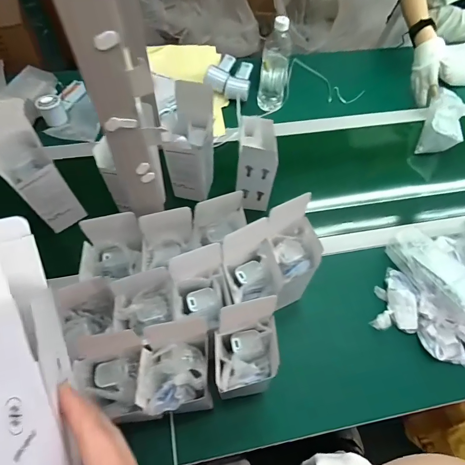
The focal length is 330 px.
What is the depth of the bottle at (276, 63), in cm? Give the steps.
Opposite edges: (281, 15), (269, 112)
Real span ≈ 24.1 cm
Span in the image = sqrt((281 - 269)^2 + (112 - 15)^2) = 98 px
Distance = focal length * real span / span in the image = 330 * 24.1 / 98 = 81.2 cm
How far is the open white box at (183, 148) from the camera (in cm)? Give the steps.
Opposite edges: (187, 81), (189, 200)
Real span ≈ 23.5 cm
Span in the image = sqrt((189 - 187)^2 + (200 - 81)^2) = 119 px
Distance = focal length * real span / span in the image = 330 * 23.5 / 119 = 65.2 cm
